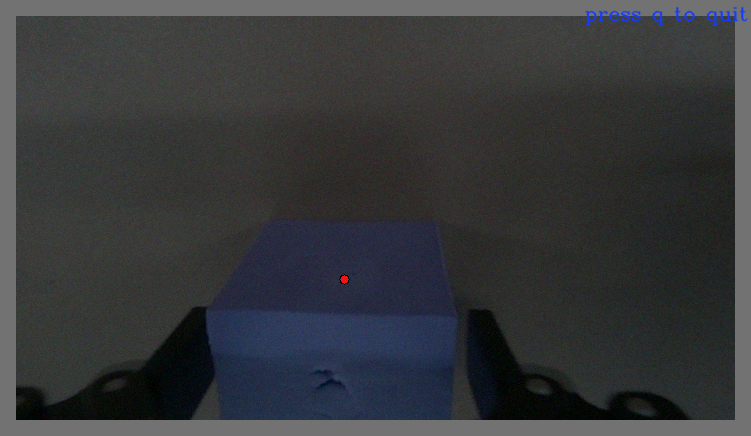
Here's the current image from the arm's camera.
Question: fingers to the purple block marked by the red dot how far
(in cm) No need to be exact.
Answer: 4 cm

